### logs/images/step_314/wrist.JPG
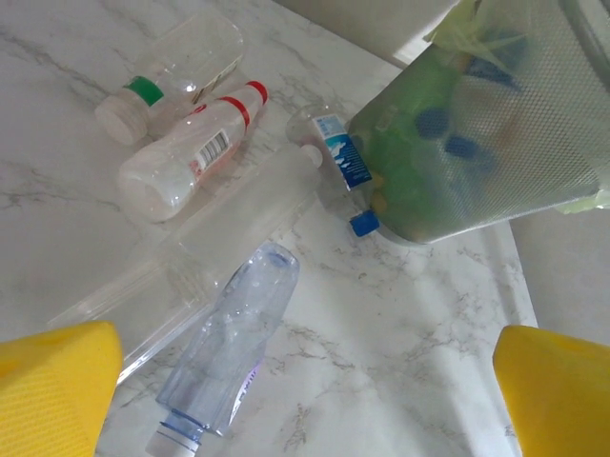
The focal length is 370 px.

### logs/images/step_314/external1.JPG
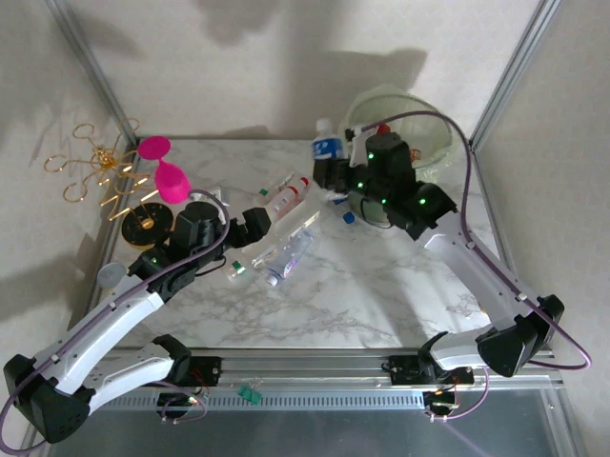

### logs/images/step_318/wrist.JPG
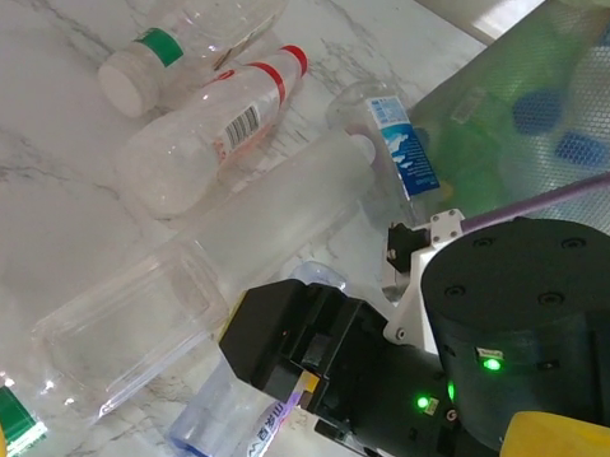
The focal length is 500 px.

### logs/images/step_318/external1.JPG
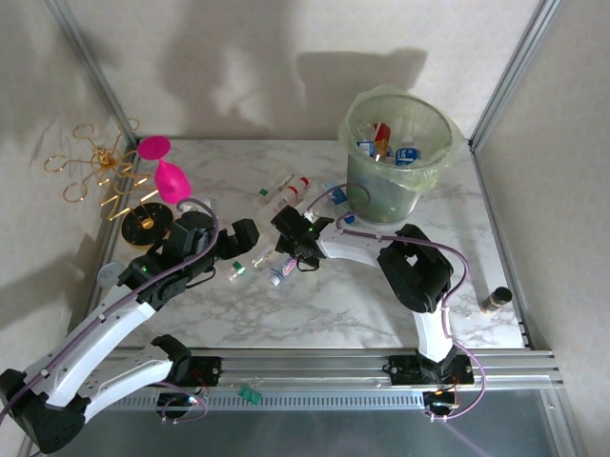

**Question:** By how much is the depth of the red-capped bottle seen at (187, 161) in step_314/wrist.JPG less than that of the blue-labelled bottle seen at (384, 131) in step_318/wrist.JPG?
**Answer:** 0.112 m

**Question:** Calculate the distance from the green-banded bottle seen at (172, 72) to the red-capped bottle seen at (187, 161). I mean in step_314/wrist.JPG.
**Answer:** 0.094 m

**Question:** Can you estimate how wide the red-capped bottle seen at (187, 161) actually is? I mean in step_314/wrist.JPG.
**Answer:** 0.050 m

